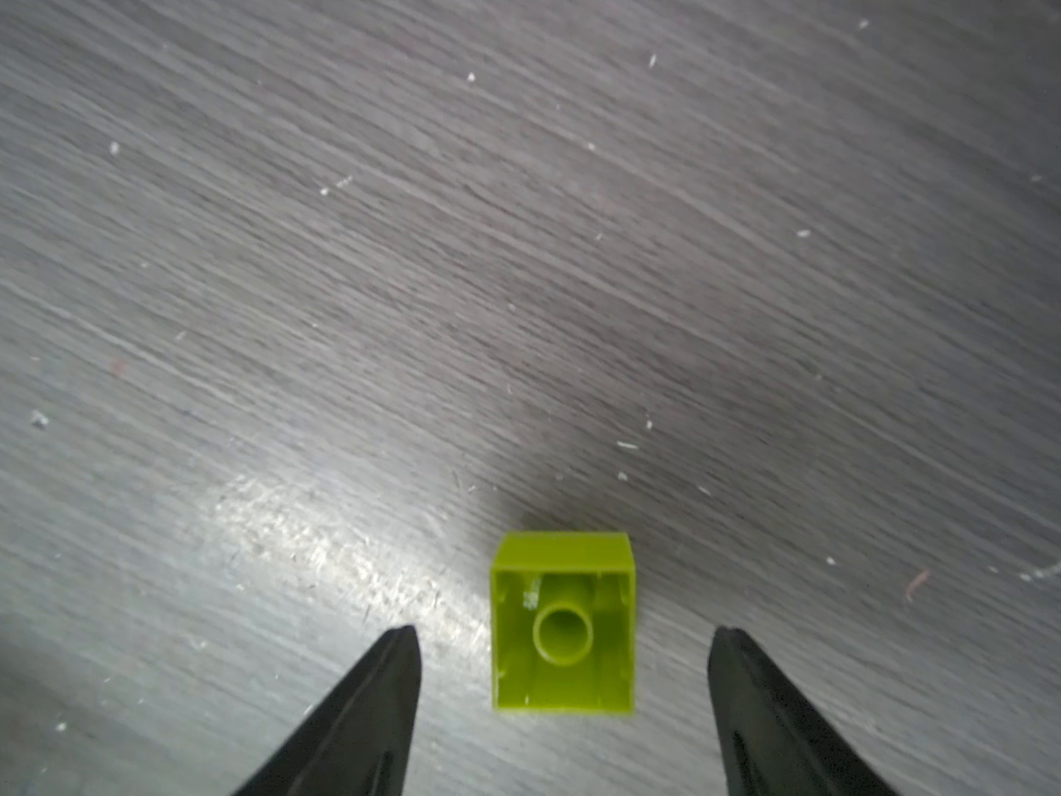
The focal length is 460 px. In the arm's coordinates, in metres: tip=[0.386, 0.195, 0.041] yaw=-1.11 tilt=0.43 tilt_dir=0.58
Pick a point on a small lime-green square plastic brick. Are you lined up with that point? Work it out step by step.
Small lime-green square plastic brick: at (563, 577)
Spot straight below the gripper: (580, 634)
Offset right in the picture ≈ -0.004 m
Offset up in the picture ≈ 0.010 m
Picture right, in the arm's axes = (cos(yaw), sin(yaw)) = (cos(-1.11), sin(-1.11)) = (0.445, -0.896)
Picture up, in the arm's axes = (-sin(yaw), cos(yaw)) = (0.896, 0.445)
Move = offset right × picture right + offset up × picture up = -0.004 × (0.445, -0.896) + 0.010 × (0.896, 0.445) = (0.007, 0.008) m
New position = tip + move = (0.386, 0.195) + (0.007, 0.008) = (0.393, 0.203) m
Length of the move = √(0.007² + 0.008²) = 0.011 m
Lined up (within 0.02 m)? 0.011 < 0.02, so yes
